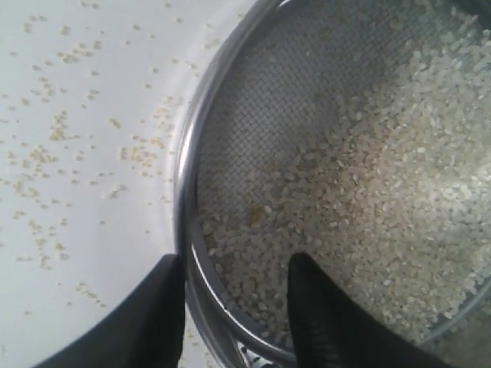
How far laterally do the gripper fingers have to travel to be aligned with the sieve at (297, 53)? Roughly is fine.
right by 1 in
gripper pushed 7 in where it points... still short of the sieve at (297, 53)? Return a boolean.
false
